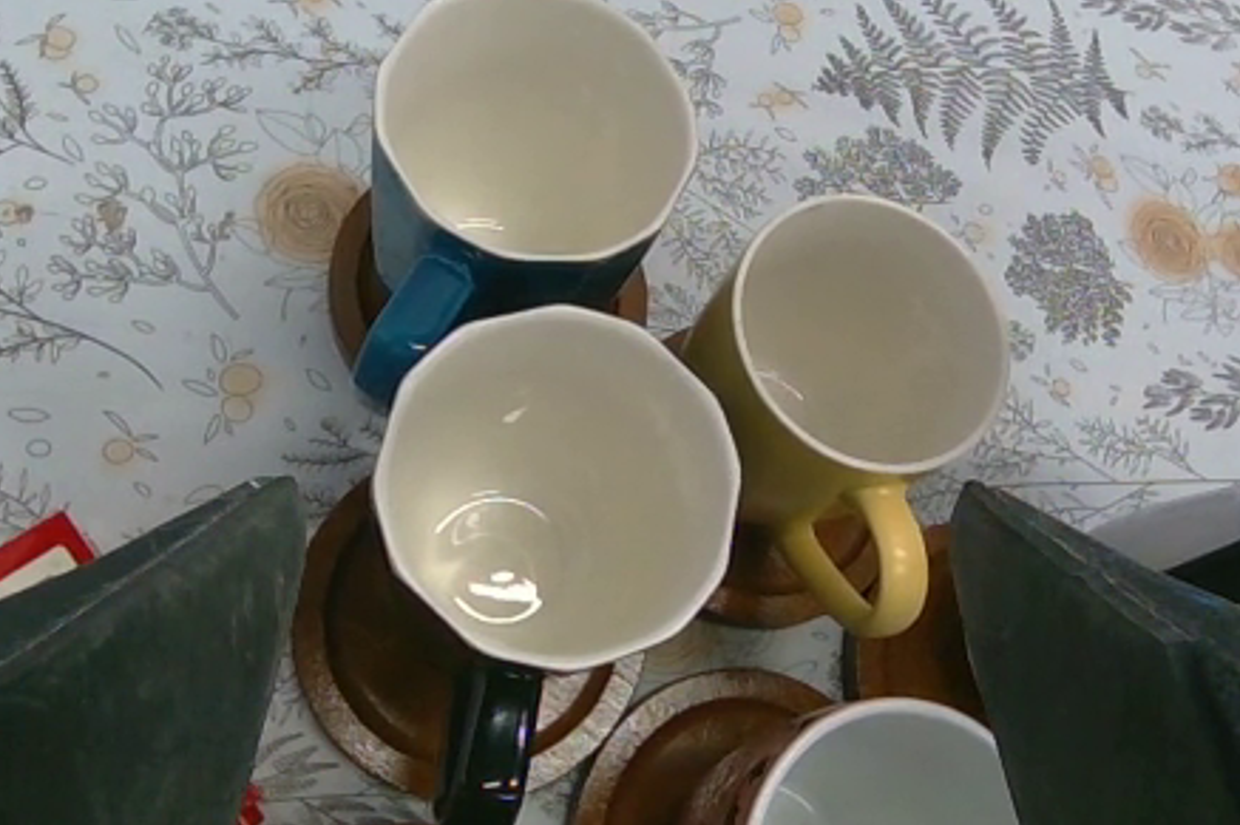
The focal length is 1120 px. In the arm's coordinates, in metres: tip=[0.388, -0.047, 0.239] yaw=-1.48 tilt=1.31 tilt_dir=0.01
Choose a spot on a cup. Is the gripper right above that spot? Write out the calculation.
Cup: at (532, 123)
Where the gripper would land: (505, 641)
Gap right in the picture: about 0.003 m
Gap up in the picture: about 0.147 m
Picture right, in the arm's axes = (cos(yaw), sin(yaw)) = (cos(-1.48), sin(-1.48)) = (0.091, -0.996)
Picture up, in the arm's axes = (-sin(yaw), cos(yaw)) = (0.996, 0.091)
Move = gap right * picture right + gap up * picture up = 0.003 * (0.091, -0.996) + 0.147 * (0.996, 0.091) = (0.147, 0.010) m
Goal = tip + move = (0.388, -0.047) + (0.147, 0.010) = (0.535, -0.037) m
Length of the move = sqrt(0.147^2 + 0.010^2) = 0.147 m
Lined up (within 0.02 m)? 0.147 >= 0.02, so no
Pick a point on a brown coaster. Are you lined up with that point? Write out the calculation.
Brown coaster: at (639, 783)
Where the gripper would land: (505, 641)
Gap right in the picture: about 0.061 m
Gap up in the picture: about -0.020 m
Picture right, in the arm's axes = (cos(yaw), sin(yaw)) = (cos(-1.48), sin(-1.48)) = (0.091, -0.996)
Picture up, in the arm's axes = (-sin(yaw), cos(yaw)) = (0.996, 0.091)
Move = gap right * picture right + gap up * picture up = 0.061 * (0.091, -0.996) + (-0.020) * (0.996, 0.091) = (-0.014, -0.063) m
Goal = tip + move = (0.388, -0.047) + (-0.014, -0.063) = (0.374, -0.110) m
Length of the move = sqrt((-0.014)^2 + (-0.063)^2) = 0.065 m
Lined up (within 0.02 m)? 0.065 >= 0.02, so no
